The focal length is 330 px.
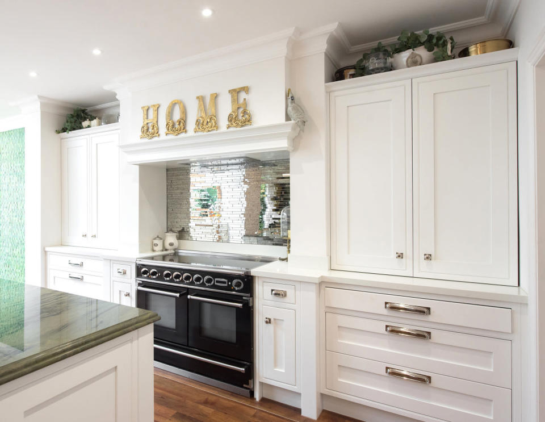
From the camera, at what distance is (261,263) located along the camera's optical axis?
9.14 feet

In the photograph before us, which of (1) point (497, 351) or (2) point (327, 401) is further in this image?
(2) point (327, 401)

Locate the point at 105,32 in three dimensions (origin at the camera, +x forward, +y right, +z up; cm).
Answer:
(225, -115, 123)

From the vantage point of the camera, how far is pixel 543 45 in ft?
4.56

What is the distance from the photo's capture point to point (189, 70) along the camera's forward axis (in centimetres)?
273

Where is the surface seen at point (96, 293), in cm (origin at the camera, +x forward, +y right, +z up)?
(324, -175, -82)

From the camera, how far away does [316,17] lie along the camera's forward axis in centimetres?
208

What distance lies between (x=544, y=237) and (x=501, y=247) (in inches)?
14.9

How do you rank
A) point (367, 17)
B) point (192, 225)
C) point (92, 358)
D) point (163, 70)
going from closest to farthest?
point (92, 358), point (367, 17), point (163, 70), point (192, 225)

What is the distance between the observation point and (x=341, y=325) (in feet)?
6.98

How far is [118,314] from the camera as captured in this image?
4.11 feet

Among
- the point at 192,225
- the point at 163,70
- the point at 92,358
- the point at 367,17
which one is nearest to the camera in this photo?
the point at 92,358

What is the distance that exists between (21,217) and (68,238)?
690 mm

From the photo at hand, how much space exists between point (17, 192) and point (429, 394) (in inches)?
187

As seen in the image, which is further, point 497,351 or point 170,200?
point 170,200

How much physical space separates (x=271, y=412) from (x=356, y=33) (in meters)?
2.68

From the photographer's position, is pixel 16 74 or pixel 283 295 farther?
pixel 16 74

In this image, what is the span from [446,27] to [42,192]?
13.7 ft

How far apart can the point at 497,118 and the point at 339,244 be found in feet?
3.95

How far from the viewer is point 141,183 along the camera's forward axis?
322 cm

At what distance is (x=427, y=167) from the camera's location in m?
2.03

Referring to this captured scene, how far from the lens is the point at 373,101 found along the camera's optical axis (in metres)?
2.18

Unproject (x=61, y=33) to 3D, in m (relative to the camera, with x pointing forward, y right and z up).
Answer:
(2.28, -1.47, 1.23)
